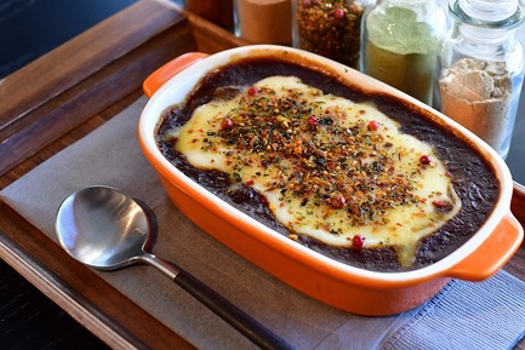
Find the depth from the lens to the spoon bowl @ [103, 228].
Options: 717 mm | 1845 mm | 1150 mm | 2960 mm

717 mm

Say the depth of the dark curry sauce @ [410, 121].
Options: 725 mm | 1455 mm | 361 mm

725 mm

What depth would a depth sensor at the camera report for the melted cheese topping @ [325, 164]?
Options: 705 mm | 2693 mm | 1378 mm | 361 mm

705 mm

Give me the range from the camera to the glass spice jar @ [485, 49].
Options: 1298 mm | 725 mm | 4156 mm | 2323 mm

725 mm

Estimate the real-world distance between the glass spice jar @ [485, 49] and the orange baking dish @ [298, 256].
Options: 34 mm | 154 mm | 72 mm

154 mm

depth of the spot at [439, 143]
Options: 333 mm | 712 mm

712 mm

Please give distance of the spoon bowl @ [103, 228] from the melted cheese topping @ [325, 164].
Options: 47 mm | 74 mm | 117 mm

117 mm

